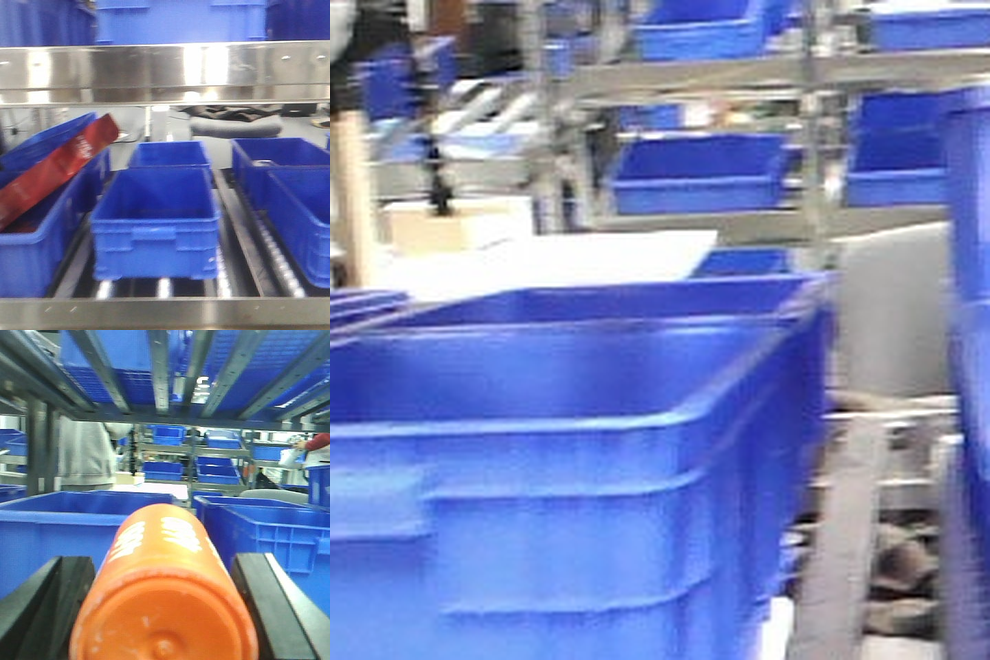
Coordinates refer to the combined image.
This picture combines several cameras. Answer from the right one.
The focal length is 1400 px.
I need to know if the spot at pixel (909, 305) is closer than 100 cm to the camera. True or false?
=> false
